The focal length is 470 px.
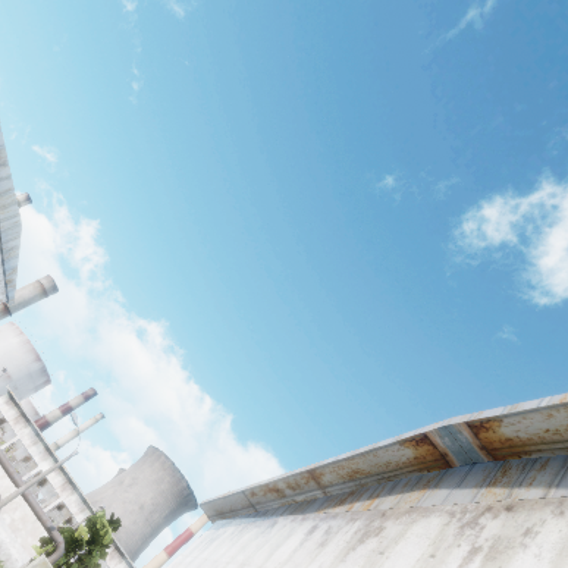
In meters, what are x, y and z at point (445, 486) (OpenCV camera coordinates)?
(2.06, 2.66, 6.04)

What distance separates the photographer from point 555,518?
168 inches

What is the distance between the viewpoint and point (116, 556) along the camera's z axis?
4543 cm

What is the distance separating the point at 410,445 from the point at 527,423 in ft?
6.08

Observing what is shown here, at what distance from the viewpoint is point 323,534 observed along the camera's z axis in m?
6.91

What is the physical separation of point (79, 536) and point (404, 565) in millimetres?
33880

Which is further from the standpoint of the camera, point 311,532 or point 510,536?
point 311,532

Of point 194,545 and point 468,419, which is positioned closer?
point 468,419

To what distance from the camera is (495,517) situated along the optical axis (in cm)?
480

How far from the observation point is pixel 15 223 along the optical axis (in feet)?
82.4

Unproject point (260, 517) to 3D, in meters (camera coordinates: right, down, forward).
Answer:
(-0.53, 5.19, 9.77)

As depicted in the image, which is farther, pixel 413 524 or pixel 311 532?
pixel 311 532

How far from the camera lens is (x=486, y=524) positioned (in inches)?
188

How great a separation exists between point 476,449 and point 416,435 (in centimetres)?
81

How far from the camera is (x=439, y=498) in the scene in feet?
19.2

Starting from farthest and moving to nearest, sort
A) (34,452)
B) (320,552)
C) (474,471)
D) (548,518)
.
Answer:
(34,452)
(320,552)
(474,471)
(548,518)

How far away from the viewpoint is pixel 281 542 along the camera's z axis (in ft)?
25.3

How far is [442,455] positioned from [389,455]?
87 centimetres

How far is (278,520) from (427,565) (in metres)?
4.82

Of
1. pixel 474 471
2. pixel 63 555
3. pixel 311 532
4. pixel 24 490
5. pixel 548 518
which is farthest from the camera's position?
pixel 63 555

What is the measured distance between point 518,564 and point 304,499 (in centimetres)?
552

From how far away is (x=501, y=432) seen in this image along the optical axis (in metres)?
5.61

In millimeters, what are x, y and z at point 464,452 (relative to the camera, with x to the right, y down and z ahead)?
(2331, 2258, 6213)
